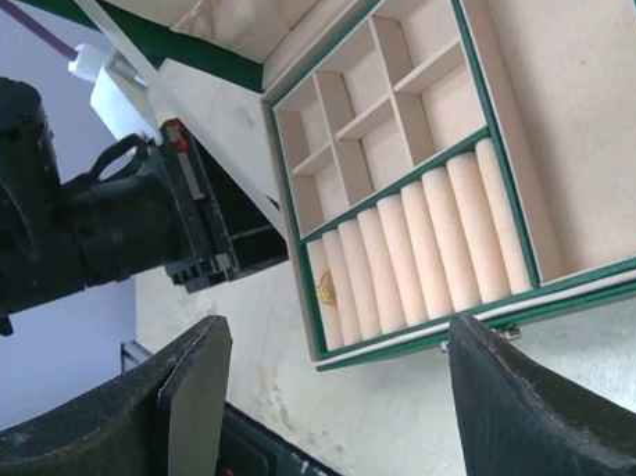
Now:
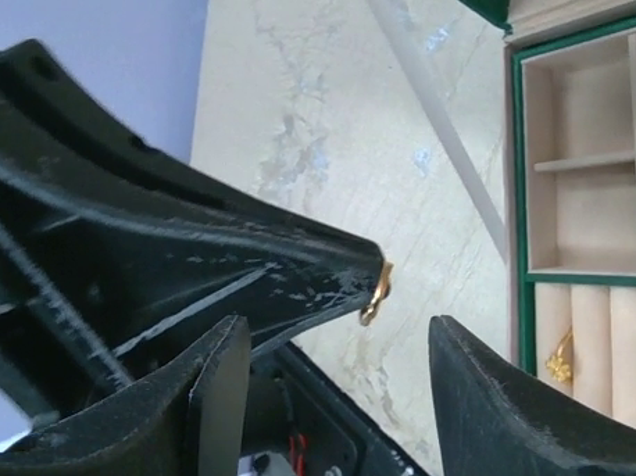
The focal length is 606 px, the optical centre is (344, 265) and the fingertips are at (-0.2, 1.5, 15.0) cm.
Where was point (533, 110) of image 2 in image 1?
[289, 139]
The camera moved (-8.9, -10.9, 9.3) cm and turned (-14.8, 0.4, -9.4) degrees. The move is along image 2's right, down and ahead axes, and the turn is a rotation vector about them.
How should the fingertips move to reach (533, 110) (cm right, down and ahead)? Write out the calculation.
Same point in image 1: (289, 139)
Lens distortion: small
Corrected for the turn = (289, 139) rotated by (14.8, -0.4, 9.4) degrees = (316, -46)
Shift in x = 316 - 533 = -217 px
Pixels from centre = 316 - 344 = -28 px
Depth = (focal length * move right - pixels from centre * move ahead) / shift = (606 * (-8.9) - (-28) * 9.3) / (-217) = (-5393.4 - (-260.4)) / (-217) = -5133 / (-217) = 23.7 cm
Right of the camera = (x - centre x) * depth / focal length = (533 - 344) * 23.7 / 606 = 7.4 cm
Down from the camera = (y - centre y) * depth / focal length = (110 - 265) * 23.7 / 606 = -6.1 cm
Offset = (right, down, depth) - fingertips = (7.4, -6.1, 23.7) - (-0.2, 1.5, 15.0) = (7.6, -7.6, 8.7) cm
Between the fingers? no
